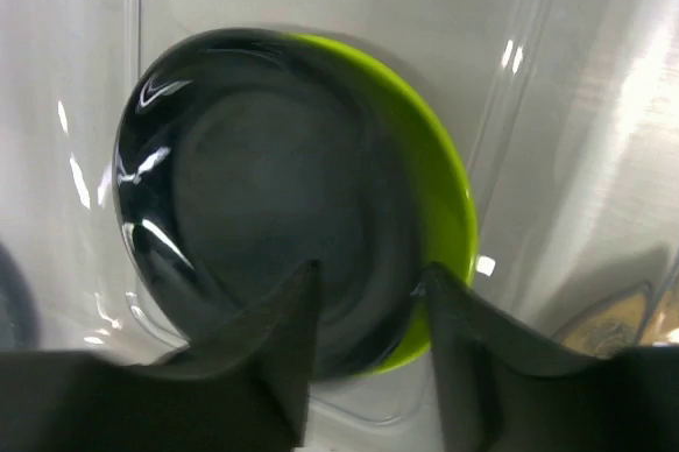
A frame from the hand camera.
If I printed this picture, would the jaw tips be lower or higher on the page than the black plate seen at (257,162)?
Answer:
lower
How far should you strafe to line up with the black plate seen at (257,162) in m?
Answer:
left 0.047 m
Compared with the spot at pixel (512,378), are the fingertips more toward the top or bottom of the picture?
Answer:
top
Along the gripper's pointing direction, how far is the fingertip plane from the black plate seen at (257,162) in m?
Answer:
0.055 m
